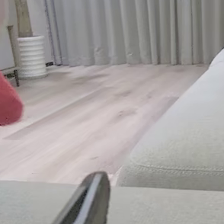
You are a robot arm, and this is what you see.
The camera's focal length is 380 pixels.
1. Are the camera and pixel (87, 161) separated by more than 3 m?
No
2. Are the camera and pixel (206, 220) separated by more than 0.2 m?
Yes
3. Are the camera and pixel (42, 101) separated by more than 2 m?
Yes
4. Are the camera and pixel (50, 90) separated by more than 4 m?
No
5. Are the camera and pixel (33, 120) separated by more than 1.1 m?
Yes
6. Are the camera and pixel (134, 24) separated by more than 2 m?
Yes
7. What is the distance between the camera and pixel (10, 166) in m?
About 1.65 m
